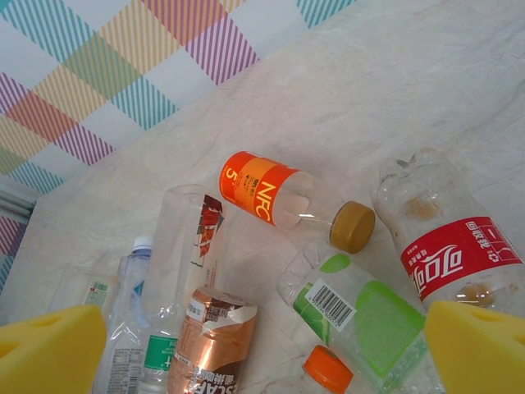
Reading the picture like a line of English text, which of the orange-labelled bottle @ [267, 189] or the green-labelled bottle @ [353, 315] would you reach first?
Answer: the orange-labelled bottle
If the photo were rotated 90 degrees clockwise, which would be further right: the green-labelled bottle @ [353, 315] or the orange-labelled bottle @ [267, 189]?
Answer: the orange-labelled bottle
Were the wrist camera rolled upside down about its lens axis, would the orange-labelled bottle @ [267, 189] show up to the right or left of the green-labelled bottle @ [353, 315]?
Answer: right
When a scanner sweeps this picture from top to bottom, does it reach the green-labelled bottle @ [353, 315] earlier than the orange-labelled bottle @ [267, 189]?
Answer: no
